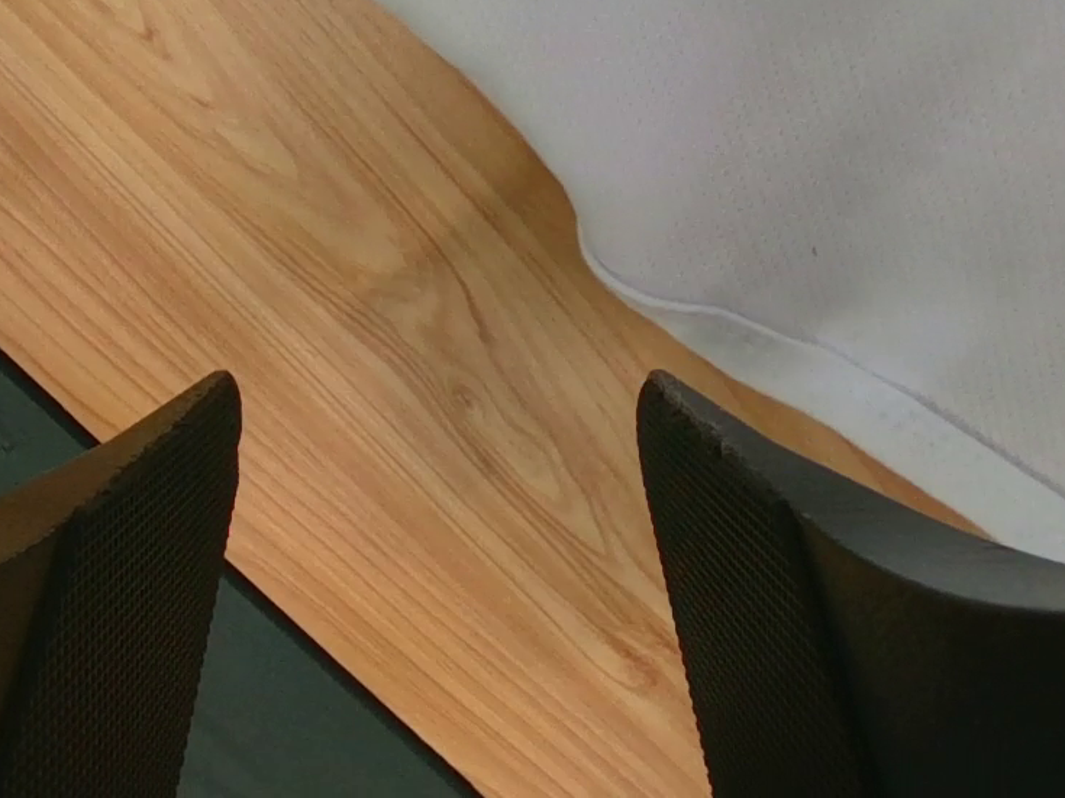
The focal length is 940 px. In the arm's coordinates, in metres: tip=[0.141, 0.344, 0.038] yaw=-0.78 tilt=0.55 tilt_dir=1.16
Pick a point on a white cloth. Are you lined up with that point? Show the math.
White cloth: at (913, 21)
Where the gripper would land: (475, 316)
Gap right in the picture ≈ 0.067 m
Gap up in the picture ≈ 0.055 m
Picture right, in the arm's axes = (cos(yaw), sin(yaw)) = (cos(-0.78), sin(-0.78)) = (0.711, -0.703)
Picture up, in the arm's axes = (-sin(yaw), cos(yaw)) = (0.703, 0.711)
Move = gap right × picture right + gap up × picture up = 0.067 × (0.711, -0.703) + 0.055 × (0.703, 0.711) = (0.086, -0.008) m
Goal = tip + move = (0.141, 0.344) + (0.086, -0.008) = (0.227, 0.336) m
Distance to move = √(0.086² + (-0.008)²) = 0.086 m
Lined up (within 0.02 m)? 0.086 ≥ 0.02, so no
